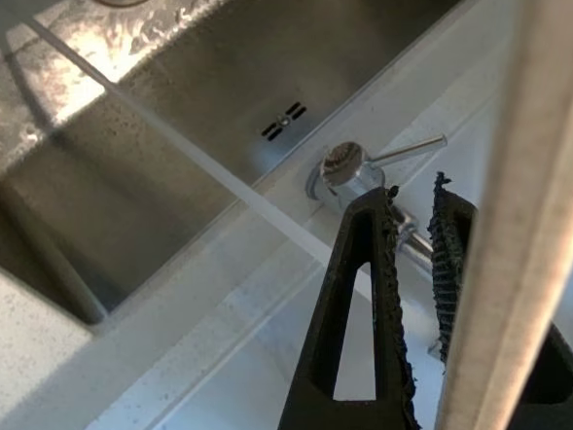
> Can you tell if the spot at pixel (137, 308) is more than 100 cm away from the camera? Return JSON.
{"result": false}
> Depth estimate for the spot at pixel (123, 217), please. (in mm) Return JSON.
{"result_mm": 599}
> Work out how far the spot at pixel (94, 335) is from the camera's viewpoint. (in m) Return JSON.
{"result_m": 0.533}
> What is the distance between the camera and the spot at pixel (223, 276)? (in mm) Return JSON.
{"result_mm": 616}
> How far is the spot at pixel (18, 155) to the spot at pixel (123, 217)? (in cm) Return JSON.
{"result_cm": 12.3}
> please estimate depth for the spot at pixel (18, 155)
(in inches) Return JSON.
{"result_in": 24.7}
